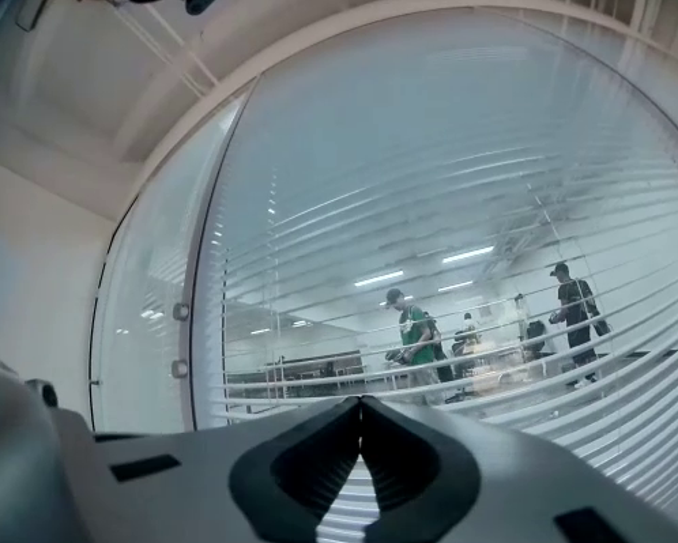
the spot at (204,173) compared to the spot at (300,142), nearer - The spot at (300,142)
the spot at (236,330) camera range - 287 millimeters
distance from the spot at (271,191) to the spot at (187,276) - 229 millimeters
depth at the spot at (187,276) - 359 millimeters
camera proximity the spot at (414,117) vs the spot at (271,191) - The spot at (414,117)
range to the spot at (215,334) - 301 millimeters
